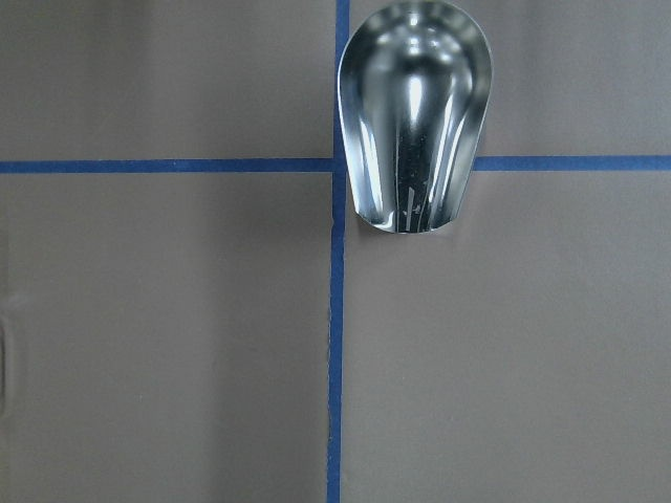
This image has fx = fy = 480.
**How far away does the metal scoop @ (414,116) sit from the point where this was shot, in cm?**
31.6 cm

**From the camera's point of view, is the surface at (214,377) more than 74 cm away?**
nope

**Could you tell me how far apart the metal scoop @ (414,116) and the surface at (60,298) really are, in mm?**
305 mm

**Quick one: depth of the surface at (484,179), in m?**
0.340 m

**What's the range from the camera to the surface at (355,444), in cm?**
35.5 cm

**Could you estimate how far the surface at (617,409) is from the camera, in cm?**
33.1 cm

